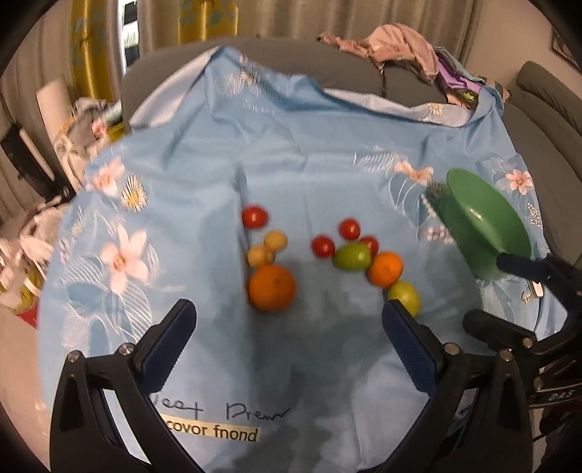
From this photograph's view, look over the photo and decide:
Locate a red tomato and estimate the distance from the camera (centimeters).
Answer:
(255, 217), 25.6 centimeters

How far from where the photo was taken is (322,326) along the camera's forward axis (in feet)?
0.675

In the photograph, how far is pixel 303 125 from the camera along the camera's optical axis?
45.6 cm

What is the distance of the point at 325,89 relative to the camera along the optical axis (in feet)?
1.615

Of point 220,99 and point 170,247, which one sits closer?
point 170,247

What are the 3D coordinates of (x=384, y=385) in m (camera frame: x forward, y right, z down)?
(0.159, 0.085, 0.135)

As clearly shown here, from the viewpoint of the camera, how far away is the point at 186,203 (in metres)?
0.266

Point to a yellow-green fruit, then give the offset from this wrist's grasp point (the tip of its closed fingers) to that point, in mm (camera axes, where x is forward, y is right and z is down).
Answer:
(406,297), offset (67, 115, 24)

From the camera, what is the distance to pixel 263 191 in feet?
1.028

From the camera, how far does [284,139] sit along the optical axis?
360mm

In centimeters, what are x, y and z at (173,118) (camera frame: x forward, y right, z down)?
(43.1, -28.9, -29.2)

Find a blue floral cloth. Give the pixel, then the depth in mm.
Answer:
(291, 153), 327 mm

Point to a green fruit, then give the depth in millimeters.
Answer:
(352, 255), 229 millimeters

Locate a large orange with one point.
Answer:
[272,287]

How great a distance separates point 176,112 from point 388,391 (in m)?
0.654

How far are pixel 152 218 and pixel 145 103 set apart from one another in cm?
38.0

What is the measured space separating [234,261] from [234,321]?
2.26 inches

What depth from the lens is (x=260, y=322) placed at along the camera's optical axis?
20.1 centimetres

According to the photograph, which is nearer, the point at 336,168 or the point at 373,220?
the point at 373,220

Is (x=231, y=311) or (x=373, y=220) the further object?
(x=373, y=220)

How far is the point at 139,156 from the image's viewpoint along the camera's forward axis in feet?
1.047

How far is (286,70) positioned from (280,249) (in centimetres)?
47.2
